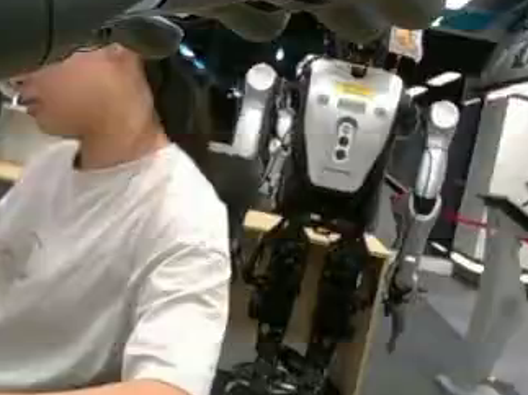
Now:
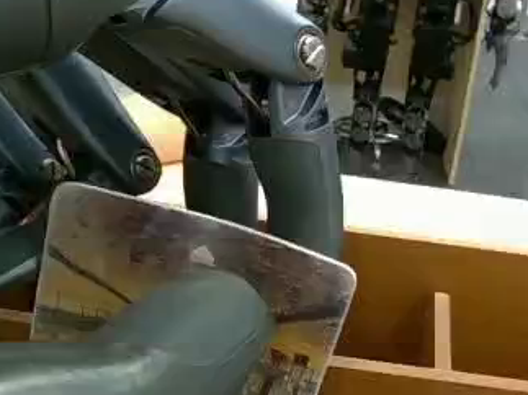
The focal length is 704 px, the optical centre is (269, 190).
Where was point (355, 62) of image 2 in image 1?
[261, 315]
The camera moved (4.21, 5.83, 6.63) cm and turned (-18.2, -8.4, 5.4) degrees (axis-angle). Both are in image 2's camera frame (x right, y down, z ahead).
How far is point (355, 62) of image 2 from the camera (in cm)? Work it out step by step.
Match in image 1: (261, 315)
Lens distortion: small
Corrected for the turn = (261, 315) rotated by (18.2, 8.4, -5.4) degrees = (367, 85)
Shift in y = 85 - 62 = 23 px
Pixels from centre = 85 - 190 = -105 px
Depth = (focal length * move down - pixels from centre * move ahead) / shift = (704 * 5.83 - (-105) * 6.63) / 23 = (4104.32 - (-696.15)) / 23 = 4800.47 / 23 = 208.7 cm
